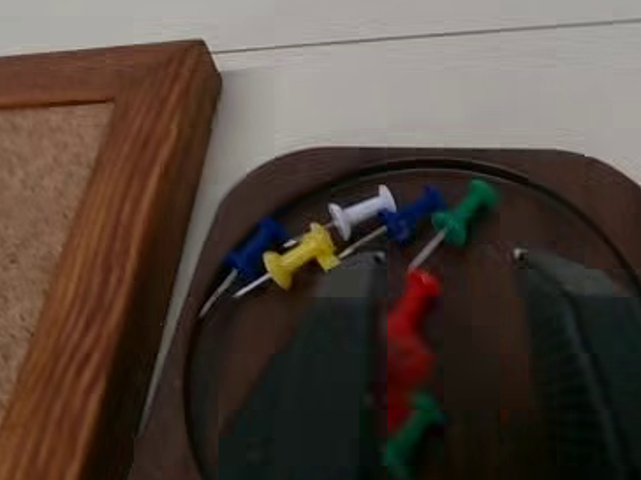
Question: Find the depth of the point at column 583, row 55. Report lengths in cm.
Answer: 18.1 centimeters

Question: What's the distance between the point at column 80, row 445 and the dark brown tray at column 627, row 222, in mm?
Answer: 114 millimeters

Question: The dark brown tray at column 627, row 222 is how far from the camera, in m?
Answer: 0.137 meters

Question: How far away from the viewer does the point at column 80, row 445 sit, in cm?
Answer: 13.3 centimeters

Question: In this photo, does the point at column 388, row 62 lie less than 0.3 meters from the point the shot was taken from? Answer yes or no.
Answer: yes

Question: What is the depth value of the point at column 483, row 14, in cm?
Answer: 19.9 centimeters

